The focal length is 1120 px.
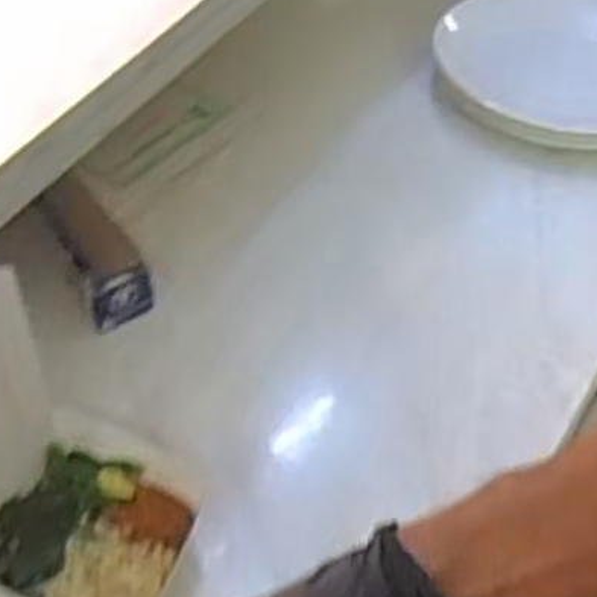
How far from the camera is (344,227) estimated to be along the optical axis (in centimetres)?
107.1

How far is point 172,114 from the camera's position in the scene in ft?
3.368

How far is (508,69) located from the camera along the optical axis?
107.9cm

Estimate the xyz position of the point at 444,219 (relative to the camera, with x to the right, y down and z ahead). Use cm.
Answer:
(13.7, -7.6, 108.3)

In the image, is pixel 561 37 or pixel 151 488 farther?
pixel 561 37

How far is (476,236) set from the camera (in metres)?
1.079

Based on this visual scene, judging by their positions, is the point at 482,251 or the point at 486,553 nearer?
the point at 486,553

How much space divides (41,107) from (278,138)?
0.352m

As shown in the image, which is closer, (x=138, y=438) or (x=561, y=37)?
(x=138, y=438)

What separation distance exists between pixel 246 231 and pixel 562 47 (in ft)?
1.218

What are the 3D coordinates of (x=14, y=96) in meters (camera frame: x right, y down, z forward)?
(-0.339, -0.240, 1.299)

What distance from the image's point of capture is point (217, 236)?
3.372 ft

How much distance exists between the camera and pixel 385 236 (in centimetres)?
107.7

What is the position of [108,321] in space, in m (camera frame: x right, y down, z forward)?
(-0.146, 0.017, 0.861)

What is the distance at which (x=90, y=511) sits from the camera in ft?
2.401

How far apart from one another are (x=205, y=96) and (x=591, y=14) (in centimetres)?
42.8

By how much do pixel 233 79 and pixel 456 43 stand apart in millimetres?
218

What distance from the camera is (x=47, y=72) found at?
127.2cm

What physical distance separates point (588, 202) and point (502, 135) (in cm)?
10.9

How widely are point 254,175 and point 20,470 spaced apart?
408 millimetres

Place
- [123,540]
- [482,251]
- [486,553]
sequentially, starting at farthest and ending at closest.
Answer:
1. [482,251]
2. [123,540]
3. [486,553]

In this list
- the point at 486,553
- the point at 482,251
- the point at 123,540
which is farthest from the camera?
the point at 482,251

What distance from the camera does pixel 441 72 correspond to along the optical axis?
104.8 cm
